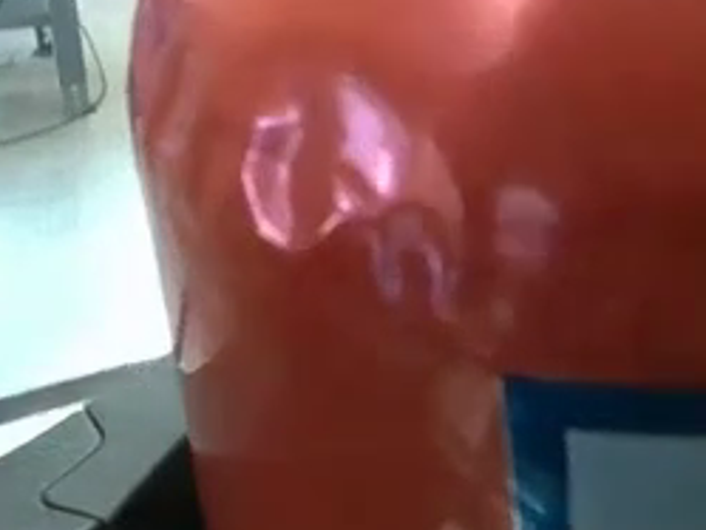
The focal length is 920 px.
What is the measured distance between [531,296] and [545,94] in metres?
0.010

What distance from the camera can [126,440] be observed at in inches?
2.93

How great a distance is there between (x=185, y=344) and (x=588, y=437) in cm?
2.9

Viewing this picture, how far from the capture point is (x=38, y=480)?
0.227 ft

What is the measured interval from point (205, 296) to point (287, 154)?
1.2 centimetres

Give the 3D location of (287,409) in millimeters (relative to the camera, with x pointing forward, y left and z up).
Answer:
(58, 4, -9)

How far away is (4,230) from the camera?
223.7 centimetres

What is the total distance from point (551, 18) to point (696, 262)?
14 millimetres

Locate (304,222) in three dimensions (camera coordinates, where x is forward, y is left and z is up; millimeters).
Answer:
(53, 3, 2)

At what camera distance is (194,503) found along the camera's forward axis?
7.1 cm

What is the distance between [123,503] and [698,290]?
41mm

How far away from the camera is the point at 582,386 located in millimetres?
48

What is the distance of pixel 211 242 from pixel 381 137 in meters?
0.014

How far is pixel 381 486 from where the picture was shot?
56 mm

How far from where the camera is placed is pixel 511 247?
0.047 m

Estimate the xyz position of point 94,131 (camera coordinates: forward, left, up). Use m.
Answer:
(2.709, 0.724, 0.386)

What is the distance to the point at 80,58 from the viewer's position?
111.61 inches

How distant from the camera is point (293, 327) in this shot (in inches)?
2.18
